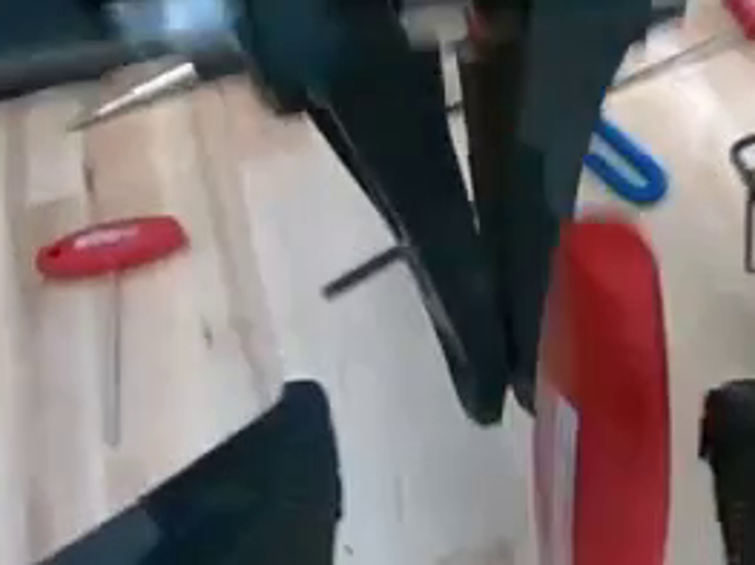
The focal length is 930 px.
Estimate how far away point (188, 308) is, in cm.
46.8
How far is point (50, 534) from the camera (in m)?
0.402
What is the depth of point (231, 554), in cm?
6.6
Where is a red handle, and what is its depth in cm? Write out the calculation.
Position in the image: (119, 245)
Edge pixels: (36, 266), (181, 230)
Size in pixels = √((181 − 36)² + (266 − 230)²) = 149 px
Physical size ≈ 7.8 cm
Distance from the camera = focal length × physical size ÷ size in pixels = 930 × 7.8 ÷ 149 = 48.7 cm
